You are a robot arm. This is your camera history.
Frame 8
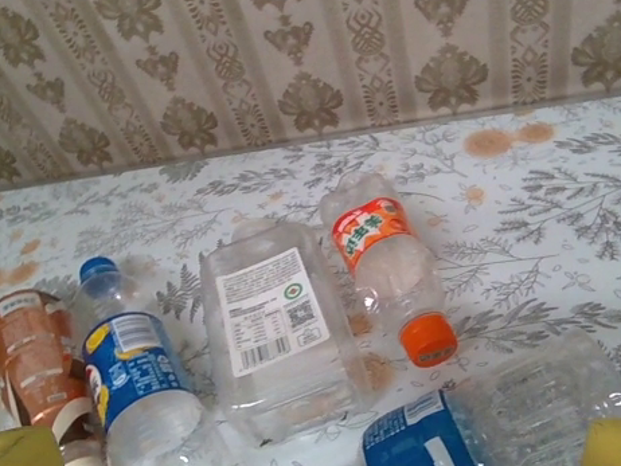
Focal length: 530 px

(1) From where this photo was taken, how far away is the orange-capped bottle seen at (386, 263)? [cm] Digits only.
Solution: 32.3
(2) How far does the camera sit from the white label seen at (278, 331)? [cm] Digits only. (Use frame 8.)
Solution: 31.4
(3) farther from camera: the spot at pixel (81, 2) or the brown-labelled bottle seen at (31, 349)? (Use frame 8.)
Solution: spot at pixel (81, 2)
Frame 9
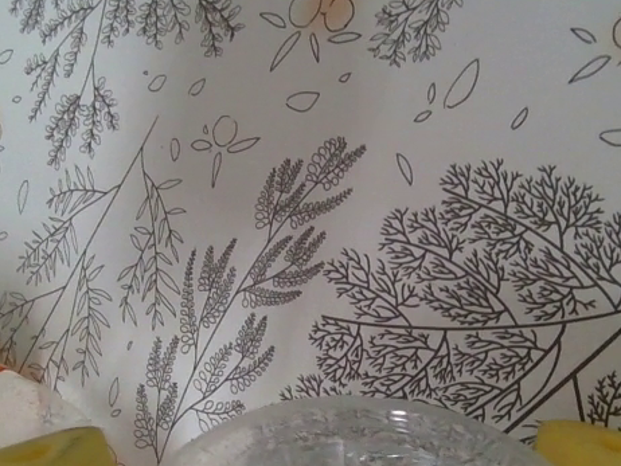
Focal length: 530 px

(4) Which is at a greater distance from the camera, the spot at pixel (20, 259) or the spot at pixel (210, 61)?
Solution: spot at pixel (20, 259)
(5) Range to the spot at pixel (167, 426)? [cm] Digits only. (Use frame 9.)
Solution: 14.8
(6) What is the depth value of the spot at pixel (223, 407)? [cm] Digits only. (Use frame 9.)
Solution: 13.8
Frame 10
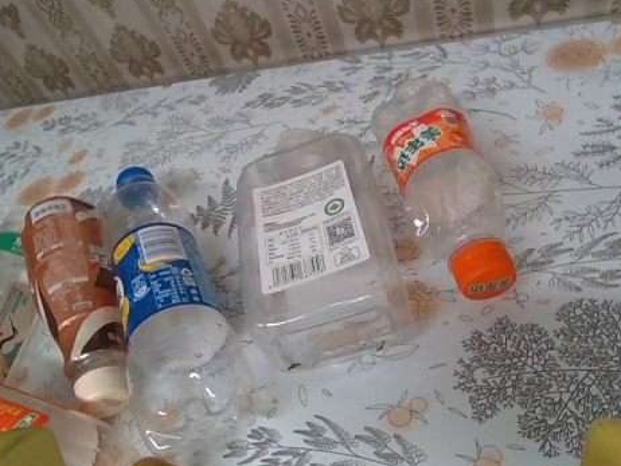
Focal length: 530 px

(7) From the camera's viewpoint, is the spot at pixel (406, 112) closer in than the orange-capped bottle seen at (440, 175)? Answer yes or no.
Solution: no
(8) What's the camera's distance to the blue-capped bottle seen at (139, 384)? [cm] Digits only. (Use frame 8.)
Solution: 30.5
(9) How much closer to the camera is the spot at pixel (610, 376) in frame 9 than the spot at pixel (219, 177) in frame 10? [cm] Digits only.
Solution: 34.3
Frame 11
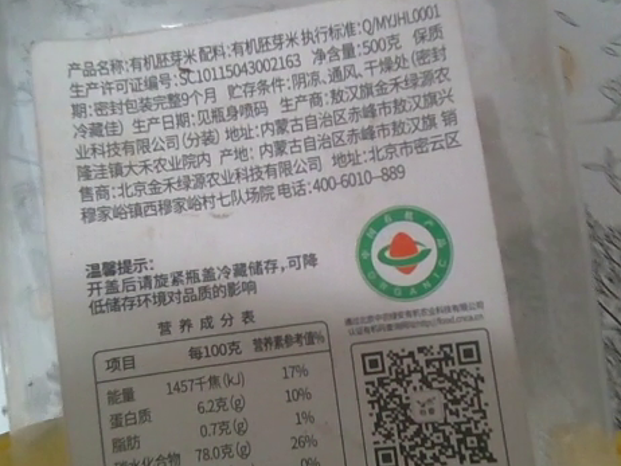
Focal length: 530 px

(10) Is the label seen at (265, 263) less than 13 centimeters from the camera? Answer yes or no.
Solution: yes
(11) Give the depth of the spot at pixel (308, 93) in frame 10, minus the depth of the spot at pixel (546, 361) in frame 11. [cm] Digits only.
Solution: 34.0
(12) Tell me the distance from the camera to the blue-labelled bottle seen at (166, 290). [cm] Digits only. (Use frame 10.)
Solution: 29.2
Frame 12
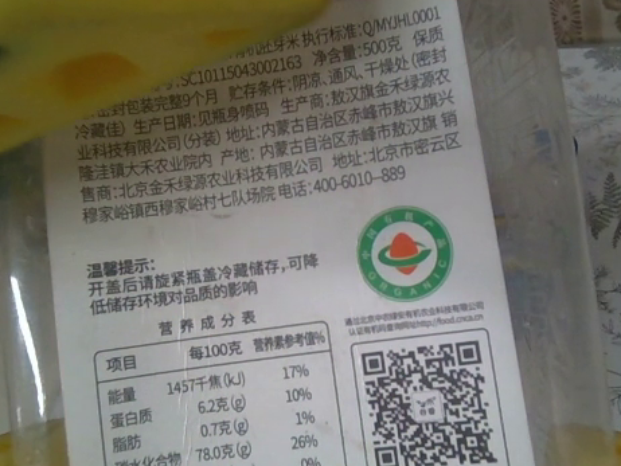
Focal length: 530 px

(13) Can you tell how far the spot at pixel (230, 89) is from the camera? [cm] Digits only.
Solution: 7.1
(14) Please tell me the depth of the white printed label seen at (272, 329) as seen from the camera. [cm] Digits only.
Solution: 6.6
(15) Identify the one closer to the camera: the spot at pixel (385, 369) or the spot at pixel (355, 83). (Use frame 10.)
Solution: spot at pixel (385, 369)
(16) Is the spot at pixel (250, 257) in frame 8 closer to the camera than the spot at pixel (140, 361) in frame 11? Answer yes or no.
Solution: no
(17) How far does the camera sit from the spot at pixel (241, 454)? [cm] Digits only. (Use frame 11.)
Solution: 6.5
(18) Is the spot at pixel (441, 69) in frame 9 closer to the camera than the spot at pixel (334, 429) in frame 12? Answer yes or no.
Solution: no
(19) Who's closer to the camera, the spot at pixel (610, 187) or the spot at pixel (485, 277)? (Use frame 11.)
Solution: spot at pixel (485, 277)
